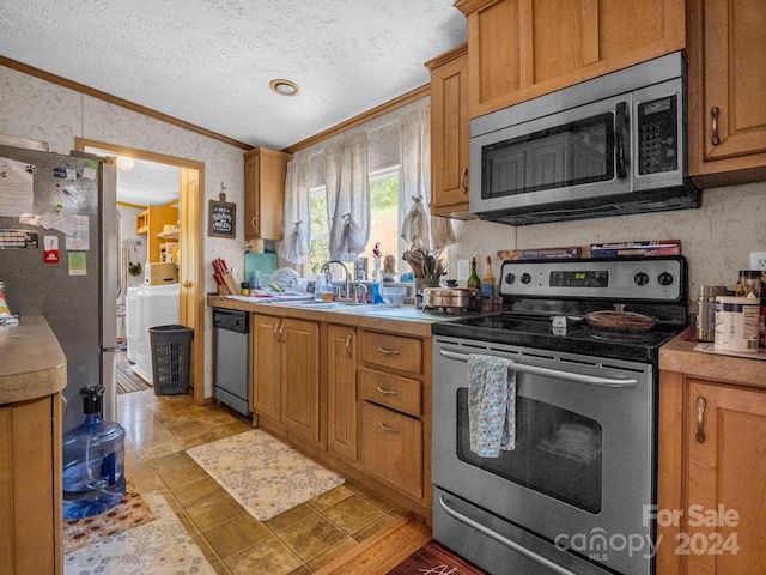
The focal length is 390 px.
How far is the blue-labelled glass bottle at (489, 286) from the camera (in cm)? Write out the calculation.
Endpoints: (488, 256), (488, 311)
Actual size ≈ 29.3 cm
Size in the image = 311 - 256 = 55 px
Depth = focal length * actual size / size in the image = 390 * 29.3 / 55 = 207.8 cm
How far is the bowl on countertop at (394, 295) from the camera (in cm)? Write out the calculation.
Endpoints: (379, 290), (407, 290)
Actual size ≈ 18.2 cm
Size in the image = 407 - 379 = 28 px
Depth = focal length * actual size / size in the image = 390 * 18.2 / 28 = 253.5 cm
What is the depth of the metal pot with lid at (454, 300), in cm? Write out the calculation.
Endpoints: (423, 298), (479, 298)
Actual size ≈ 27.8 cm
Size in the image = 479 - 423 = 56 px
Depth = focal length * actual size / size in the image = 390 * 27.8 / 56 = 193.6 cm
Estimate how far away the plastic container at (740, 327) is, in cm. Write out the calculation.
Endpoints: (737, 296), (737, 353)
Actual size ≈ 14.8 cm
Size in the image = 353 - 296 = 57 px
Depth = focal length * actual size / size in the image = 390 * 14.8 / 57 = 101.3 cm
